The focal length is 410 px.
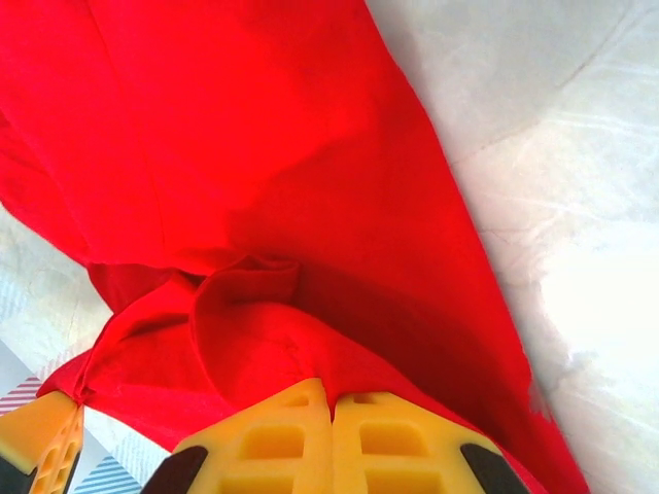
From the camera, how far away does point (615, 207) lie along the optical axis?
0.308ft

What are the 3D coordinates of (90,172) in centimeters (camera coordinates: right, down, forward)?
(-9.7, -3.2, 16.6)

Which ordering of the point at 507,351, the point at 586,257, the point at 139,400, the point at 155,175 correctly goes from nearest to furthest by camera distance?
the point at 586,257
the point at 507,351
the point at 155,175
the point at 139,400

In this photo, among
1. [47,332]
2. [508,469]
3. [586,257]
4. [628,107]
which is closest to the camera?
[508,469]

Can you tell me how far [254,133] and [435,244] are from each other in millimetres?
62

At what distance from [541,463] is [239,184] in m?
0.138

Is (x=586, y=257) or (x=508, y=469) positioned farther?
(x=586, y=257)

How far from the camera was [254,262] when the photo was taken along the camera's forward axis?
143mm

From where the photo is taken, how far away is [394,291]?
0.416ft

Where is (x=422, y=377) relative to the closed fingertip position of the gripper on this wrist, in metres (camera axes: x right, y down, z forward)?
(0.032, 0.009, 0.044)

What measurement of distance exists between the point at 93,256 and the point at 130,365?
5.4cm

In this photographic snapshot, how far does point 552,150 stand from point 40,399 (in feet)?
0.832

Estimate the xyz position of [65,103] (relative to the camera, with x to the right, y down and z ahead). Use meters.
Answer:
(-0.099, -0.056, 0.154)

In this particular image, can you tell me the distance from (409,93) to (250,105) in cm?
4.5

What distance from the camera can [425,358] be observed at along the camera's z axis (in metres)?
0.134

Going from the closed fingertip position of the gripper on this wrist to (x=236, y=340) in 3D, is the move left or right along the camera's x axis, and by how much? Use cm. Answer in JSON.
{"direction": "left", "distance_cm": 3.1}

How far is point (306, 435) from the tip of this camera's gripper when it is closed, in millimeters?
27

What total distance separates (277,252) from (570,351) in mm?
96

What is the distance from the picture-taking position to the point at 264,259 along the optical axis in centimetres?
14.2

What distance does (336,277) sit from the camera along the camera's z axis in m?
0.134

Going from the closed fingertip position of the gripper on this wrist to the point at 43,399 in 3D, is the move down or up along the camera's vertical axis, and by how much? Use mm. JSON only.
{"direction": "down", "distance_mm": 44}

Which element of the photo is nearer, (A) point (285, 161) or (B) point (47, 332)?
(A) point (285, 161)

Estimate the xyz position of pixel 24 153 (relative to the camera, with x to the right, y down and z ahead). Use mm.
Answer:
(-150, -47, 199)

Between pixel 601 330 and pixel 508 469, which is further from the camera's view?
pixel 601 330

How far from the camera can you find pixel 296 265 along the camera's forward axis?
0.137 metres

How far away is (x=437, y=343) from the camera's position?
5.11 inches

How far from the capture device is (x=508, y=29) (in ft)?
0.280
